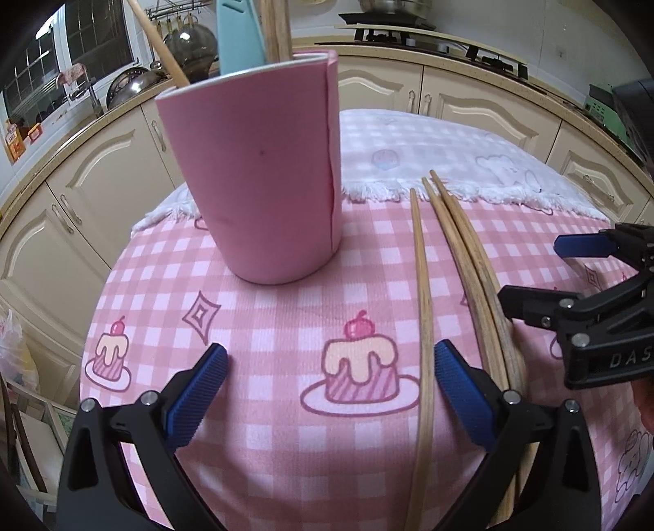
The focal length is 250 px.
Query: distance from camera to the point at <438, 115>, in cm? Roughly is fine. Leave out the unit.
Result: 57
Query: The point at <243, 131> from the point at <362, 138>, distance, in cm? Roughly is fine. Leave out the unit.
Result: 20
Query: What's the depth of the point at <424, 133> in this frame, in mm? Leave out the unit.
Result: 249
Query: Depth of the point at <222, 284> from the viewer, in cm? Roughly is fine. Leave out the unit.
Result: 14
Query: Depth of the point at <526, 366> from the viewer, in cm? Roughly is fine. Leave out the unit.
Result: 10
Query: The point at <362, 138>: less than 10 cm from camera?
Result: Nope.
